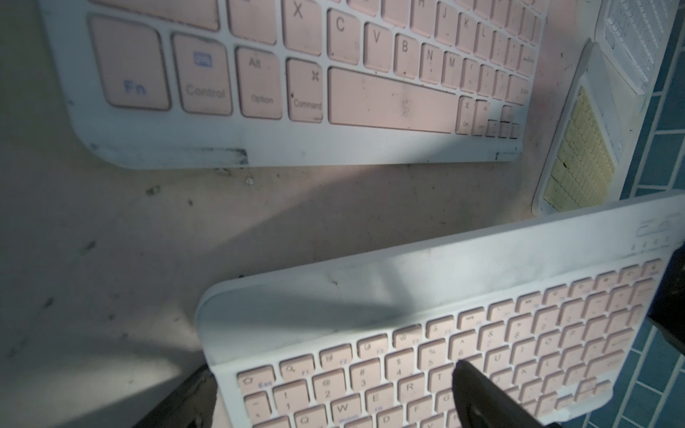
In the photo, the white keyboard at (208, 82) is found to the left of the gripper.
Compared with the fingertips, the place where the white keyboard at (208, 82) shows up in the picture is higher.
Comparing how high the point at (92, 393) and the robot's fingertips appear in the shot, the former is lower.
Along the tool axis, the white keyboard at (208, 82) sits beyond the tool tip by 2.0 cm.
